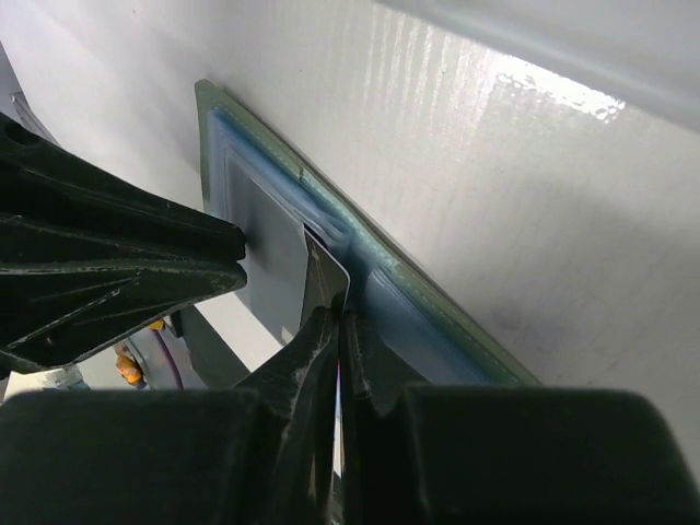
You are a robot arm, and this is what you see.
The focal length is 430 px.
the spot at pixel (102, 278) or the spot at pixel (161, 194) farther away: the spot at pixel (161, 194)
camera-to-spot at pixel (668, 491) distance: 0.029 m
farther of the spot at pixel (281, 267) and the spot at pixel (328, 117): the spot at pixel (281, 267)
